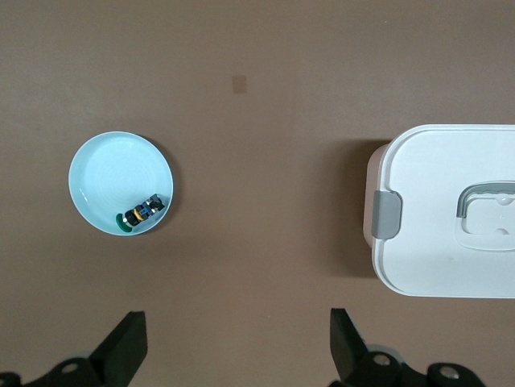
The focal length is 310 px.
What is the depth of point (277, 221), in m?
0.58
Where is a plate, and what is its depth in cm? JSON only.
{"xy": [118, 169], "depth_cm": 56.0}
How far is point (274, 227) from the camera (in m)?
0.58
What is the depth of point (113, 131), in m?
0.55
